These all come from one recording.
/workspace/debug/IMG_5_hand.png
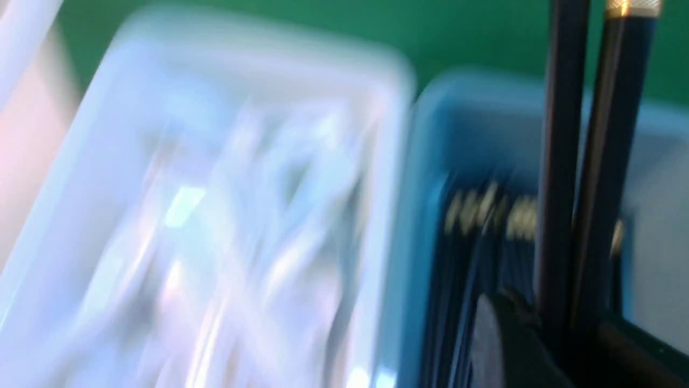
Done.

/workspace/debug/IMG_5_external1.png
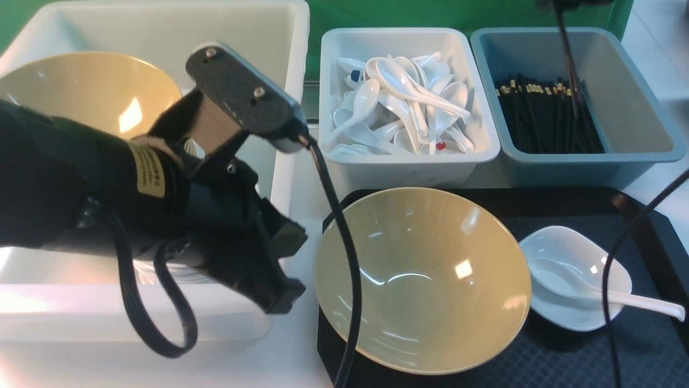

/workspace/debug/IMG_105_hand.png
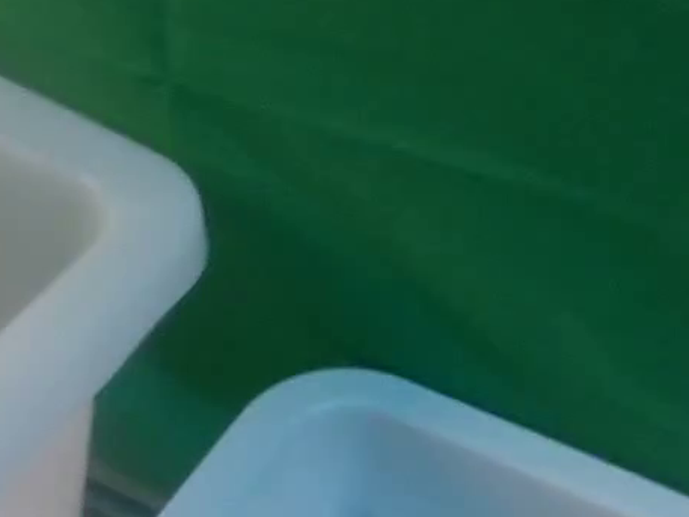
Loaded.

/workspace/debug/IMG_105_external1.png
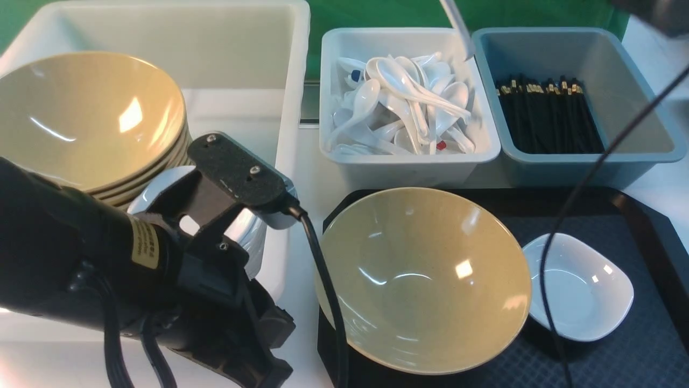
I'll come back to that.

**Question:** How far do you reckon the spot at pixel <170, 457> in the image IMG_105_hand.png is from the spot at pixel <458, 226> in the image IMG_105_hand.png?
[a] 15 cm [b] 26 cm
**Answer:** [a]

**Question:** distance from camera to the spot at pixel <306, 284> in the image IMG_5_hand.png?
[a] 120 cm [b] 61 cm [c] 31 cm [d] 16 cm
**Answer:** [c]

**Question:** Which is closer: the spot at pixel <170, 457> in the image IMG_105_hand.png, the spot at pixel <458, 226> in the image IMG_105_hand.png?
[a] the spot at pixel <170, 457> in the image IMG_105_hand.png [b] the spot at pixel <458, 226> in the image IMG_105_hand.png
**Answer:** [b]

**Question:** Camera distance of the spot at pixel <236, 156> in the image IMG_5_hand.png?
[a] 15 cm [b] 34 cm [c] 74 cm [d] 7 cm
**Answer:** [b]

